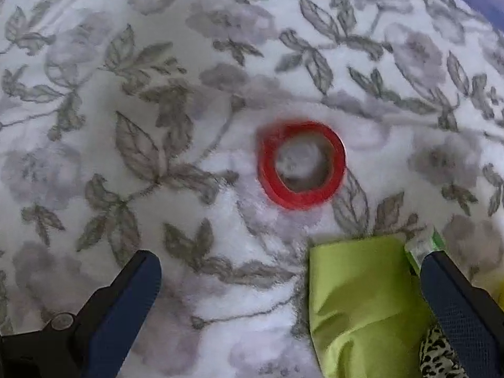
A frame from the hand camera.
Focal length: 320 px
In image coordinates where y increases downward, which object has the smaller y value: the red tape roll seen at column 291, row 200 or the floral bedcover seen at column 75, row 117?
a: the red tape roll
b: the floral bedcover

b

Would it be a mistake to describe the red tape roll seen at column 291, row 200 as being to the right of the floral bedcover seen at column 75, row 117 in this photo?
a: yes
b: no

b

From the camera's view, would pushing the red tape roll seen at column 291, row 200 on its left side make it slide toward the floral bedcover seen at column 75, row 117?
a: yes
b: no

b

